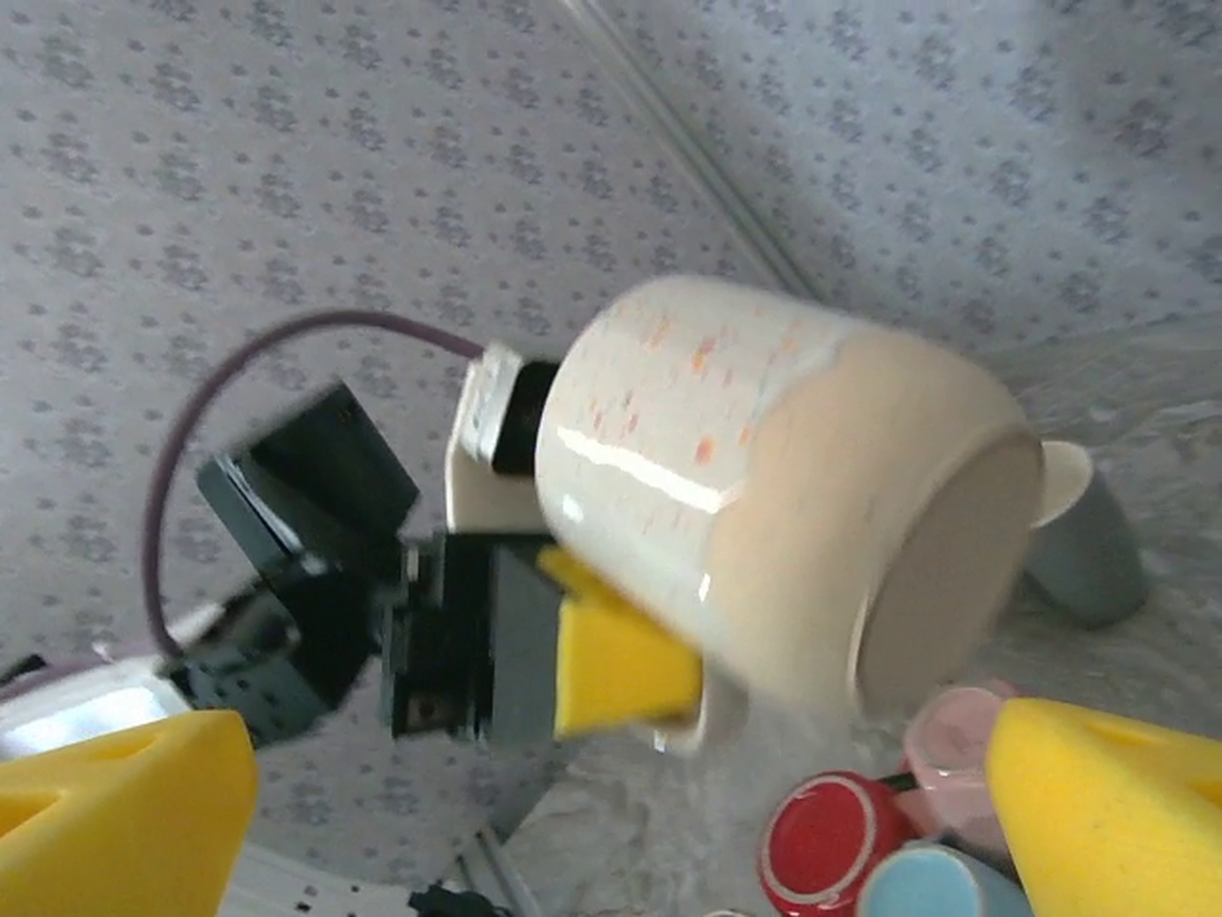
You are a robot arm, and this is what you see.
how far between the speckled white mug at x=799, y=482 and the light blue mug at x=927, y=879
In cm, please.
approx. 26 centimetres
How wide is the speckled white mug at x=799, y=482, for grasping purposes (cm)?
approx. 8 centimetres
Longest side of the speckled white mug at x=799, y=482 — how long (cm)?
approx. 12 centimetres
